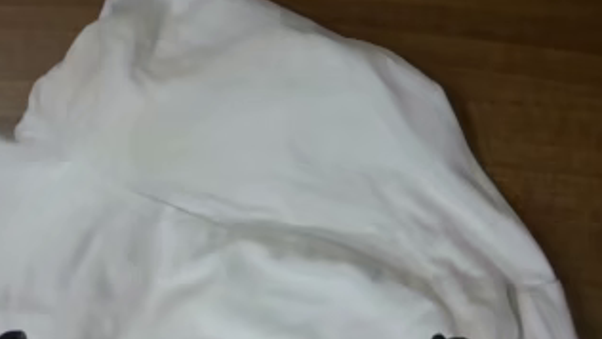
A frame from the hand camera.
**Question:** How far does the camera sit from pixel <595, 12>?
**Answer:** Approximately 26.8 centimetres.

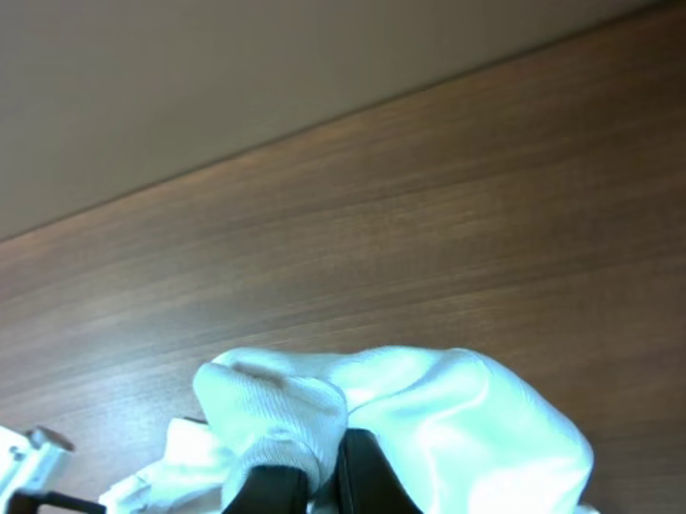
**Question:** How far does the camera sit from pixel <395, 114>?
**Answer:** Approximately 53.9 centimetres.

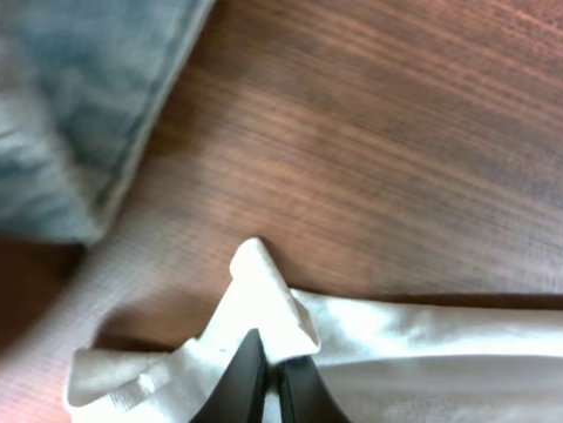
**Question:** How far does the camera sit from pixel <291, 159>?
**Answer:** Approximately 9.0 centimetres.

